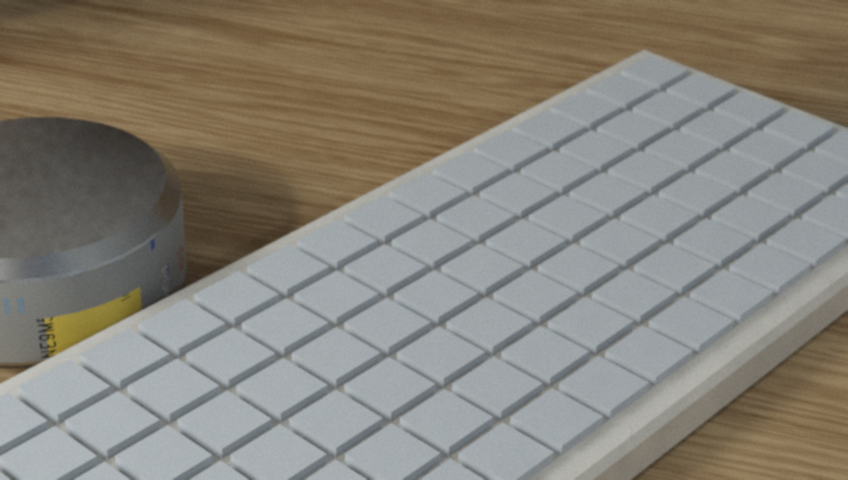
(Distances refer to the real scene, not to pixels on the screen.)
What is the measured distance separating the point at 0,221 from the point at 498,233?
0.138 m

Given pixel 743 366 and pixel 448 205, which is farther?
pixel 448 205

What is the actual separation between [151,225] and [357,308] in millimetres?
60

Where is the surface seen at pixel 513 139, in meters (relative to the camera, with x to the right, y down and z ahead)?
(0.028, -0.032, 0.527)

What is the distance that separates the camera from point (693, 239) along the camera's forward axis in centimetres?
47.9

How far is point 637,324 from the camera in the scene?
44.8 cm

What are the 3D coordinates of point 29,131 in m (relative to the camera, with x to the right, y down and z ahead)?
(-0.114, -0.031, 0.487)

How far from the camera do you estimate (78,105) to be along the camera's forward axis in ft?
1.889

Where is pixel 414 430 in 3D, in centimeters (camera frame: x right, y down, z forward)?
(-0.2, 4.6, 40.6)

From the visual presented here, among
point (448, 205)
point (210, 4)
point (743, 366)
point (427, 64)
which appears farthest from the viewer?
point (210, 4)

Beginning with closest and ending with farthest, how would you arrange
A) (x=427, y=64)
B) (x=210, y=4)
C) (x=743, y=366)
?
(x=743, y=366)
(x=427, y=64)
(x=210, y=4)

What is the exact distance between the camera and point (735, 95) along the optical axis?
556 mm

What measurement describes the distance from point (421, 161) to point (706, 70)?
0.411ft

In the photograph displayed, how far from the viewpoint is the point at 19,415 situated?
405 mm

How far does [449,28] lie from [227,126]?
0.364 ft

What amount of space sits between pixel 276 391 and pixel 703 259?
0.439 ft

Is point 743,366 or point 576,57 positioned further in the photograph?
point 576,57

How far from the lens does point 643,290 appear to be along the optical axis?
1.499 feet

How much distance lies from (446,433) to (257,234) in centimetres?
12.9

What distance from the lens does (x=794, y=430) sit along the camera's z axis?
0.434m

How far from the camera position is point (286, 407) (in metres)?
0.410

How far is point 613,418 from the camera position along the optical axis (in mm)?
414
